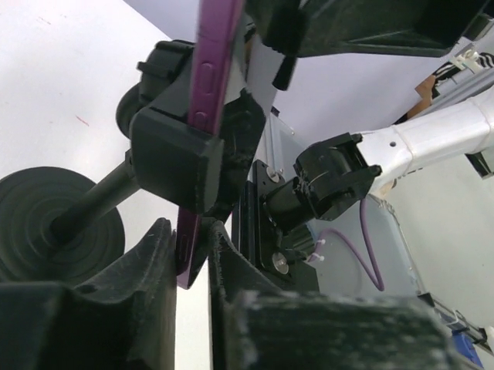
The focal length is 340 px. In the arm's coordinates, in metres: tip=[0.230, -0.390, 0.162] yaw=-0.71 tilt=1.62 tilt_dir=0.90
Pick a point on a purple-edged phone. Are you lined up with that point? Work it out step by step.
Purple-edged phone: pixel (220, 15)
Where the gripper would land if lowered vertically: (67, 323)
Offset right in the picture ≈ -0.051 m (measured parallel to the ground, though from here the point appears right of the landing spot)
Offset up in the picture ≈ -0.013 m (measured parallel to the ground, though from here the point appears above the landing spot)
Picture right, in the arm's axes = (cos(yaw), sin(yaw)) = (cos(-0.71), sin(-0.71)) = (0.758, -0.652)
Picture up, in the arm's axes = (-sin(yaw), cos(yaw)) = (0.652, 0.758)
Move = offset right · picture right + offset up · picture up = -0.051 · (0.758, -0.652) + (-0.013) · (0.652, 0.758) = (-0.047, 0.023) m
New position = tip + move = (0.230, -0.390) + (-0.047, 0.023) = (0.183, -0.367) m
Length of the move = √((-0.047)² + 0.023²) = 0.052 m
Lined up (within 0.02 m)? 0.052 ≥ 0.02, so no
